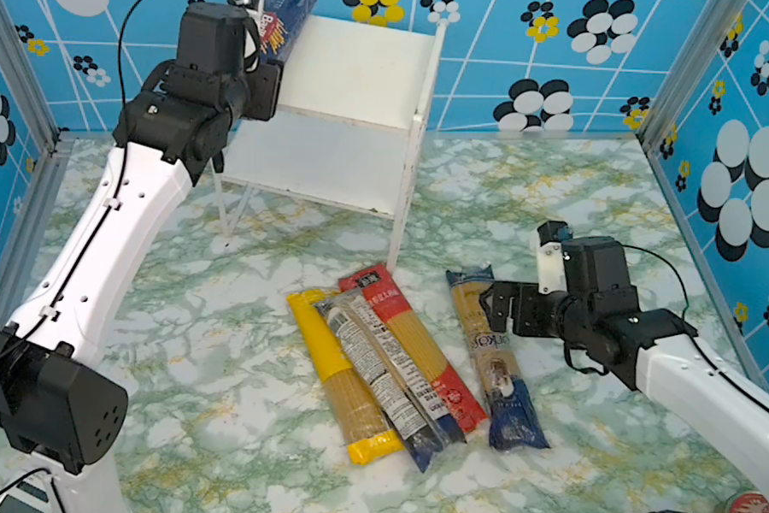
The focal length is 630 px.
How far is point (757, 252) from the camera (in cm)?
98.6
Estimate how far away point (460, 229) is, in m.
1.089
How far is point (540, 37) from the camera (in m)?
1.103
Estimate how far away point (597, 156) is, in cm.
119.4
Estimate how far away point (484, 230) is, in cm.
108.8
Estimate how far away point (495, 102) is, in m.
1.225
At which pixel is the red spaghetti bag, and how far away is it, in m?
(372, 284), 0.984 m
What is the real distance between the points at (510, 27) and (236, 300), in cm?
65.6
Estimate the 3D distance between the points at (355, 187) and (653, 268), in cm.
52.7
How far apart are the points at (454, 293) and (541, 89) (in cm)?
45.7
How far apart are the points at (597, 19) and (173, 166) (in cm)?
85.5
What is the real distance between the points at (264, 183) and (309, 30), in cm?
23.2
